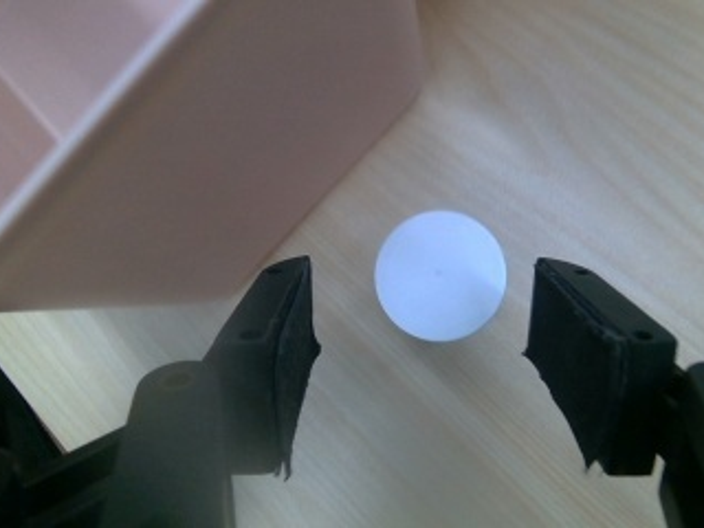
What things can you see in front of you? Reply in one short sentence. I can see a white round disc, part of a pink box, a light wooden surface and my black gripper fingers.
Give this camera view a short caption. Gripper poised over a white disc
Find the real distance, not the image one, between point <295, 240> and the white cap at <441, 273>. 3.4 inches
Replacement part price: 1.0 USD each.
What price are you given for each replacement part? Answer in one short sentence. Each replacement part is priced at 1.0 USD.
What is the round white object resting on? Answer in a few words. A light wood-grain surface
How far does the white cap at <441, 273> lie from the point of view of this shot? 5.7 inches
